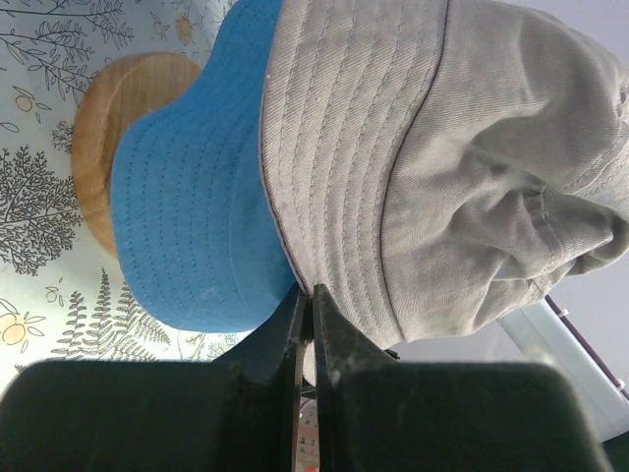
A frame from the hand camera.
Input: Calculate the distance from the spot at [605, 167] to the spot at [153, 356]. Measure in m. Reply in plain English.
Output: Straight-line distance, the spot at [605, 167] to the spot at [153, 356]: 0.301 metres.
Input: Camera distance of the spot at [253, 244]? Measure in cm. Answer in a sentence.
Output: In camera coordinates, the spot at [253, 244] has a depth of 15.9 centimetres.
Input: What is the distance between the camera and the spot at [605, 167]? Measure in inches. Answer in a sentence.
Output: The spot at [605, 167] lies at roughly 5.9 inches from the camera.
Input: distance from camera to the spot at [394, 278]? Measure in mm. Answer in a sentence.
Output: The spot at [394, 278] is at a depth of 173 millimetres.
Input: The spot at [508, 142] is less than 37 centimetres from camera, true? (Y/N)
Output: Y
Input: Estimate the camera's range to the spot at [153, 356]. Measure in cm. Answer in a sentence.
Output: The spot at [153, 356] has a depth from the camera of 29.0 centimetres.
